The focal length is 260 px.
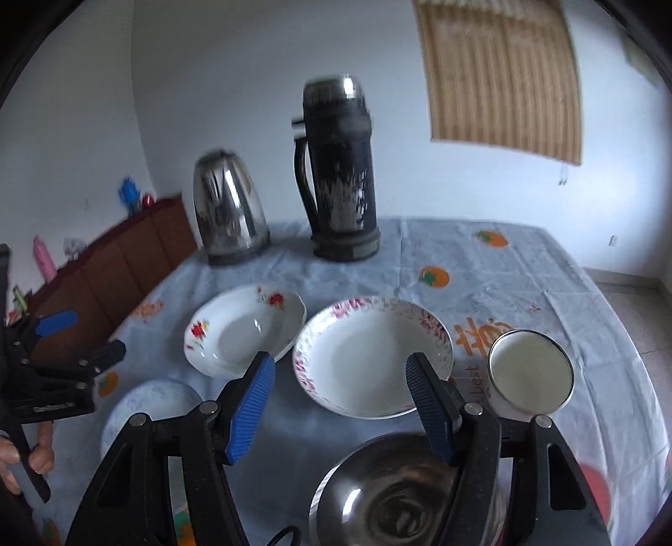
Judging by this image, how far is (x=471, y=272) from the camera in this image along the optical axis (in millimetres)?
413

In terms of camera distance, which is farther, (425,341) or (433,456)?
(425,341)

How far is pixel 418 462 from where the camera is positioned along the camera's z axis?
5.84 inches

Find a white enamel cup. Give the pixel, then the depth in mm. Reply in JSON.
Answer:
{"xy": [531, 374], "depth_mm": 220}

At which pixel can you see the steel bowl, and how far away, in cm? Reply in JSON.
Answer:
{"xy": [395, 496], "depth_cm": 13.9}

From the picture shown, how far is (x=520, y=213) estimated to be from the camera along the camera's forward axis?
57.00 inches

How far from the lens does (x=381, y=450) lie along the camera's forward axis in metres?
0.157

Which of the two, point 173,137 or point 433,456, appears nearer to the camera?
point 433,456

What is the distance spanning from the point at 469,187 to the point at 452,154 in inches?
9.97

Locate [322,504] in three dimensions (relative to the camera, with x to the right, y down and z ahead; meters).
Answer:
(-0.011, 0.143, 0.127)

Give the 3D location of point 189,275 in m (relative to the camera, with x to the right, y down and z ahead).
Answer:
(-0.348, -0.032, 0.530)

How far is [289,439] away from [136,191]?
2645 mm

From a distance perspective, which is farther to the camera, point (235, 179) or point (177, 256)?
point (177, 256)

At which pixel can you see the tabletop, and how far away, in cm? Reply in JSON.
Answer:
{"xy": [525, 269], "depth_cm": 40.2}

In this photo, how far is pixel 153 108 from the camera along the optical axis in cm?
148.9

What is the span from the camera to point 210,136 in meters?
1.627

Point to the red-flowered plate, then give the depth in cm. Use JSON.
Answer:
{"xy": [246, 330], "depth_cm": 35.9}

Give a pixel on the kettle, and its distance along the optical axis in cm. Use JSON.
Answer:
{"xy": [229, 214], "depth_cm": 48.9}

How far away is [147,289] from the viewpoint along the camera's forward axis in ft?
5.724

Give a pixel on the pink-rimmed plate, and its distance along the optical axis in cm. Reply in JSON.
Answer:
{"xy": [374, 357], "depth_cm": 29.6}

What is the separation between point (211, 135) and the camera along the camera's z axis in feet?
5.303

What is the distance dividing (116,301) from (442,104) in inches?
105.49

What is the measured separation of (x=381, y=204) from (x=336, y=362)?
5.237 ft
